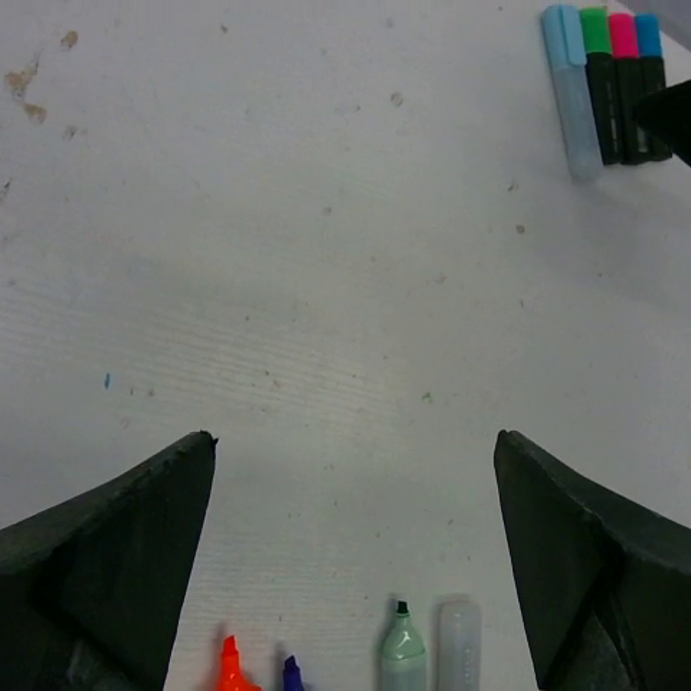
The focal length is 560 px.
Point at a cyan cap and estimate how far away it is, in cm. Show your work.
Position in the image: (562, 28)
Edges: (545, 39), (581, 33)
Apparent size = √((581 - 545)² + (39 - 33)²) = 36 px
Real size ≈ 2.3 cm
Distance from the camera = focal length · real size / apparent size = 560 · 2.3 / 36 = 35.8 cm
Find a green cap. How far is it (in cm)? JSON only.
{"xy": [596, 35], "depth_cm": 37.9}
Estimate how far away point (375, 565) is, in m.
0.285
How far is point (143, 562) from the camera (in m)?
0.101
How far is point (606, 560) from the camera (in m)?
0.081
